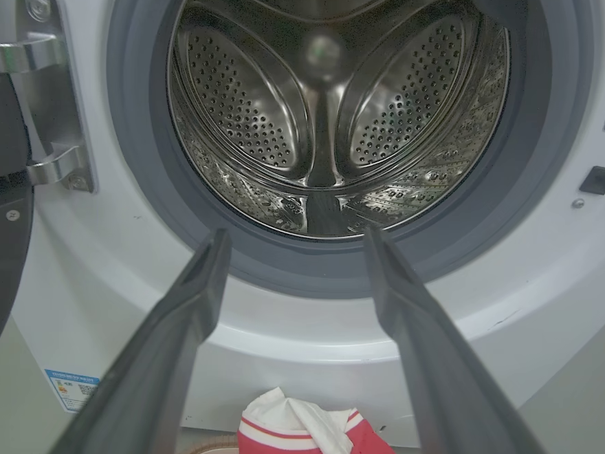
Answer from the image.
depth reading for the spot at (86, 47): 219 millimeters
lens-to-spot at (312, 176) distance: 709 millimeters
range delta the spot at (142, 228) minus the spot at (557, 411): -315 millimeters
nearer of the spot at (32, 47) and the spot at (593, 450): the spot at (32, 47)
